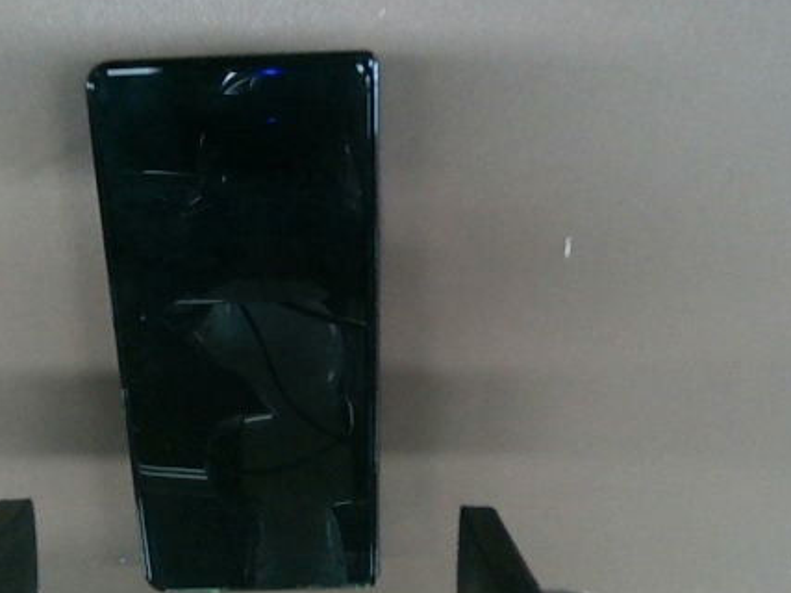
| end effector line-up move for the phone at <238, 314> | Left: 5 mm / up: 43 mm. |
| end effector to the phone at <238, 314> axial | 27 mm. |
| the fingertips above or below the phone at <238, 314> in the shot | Below. |
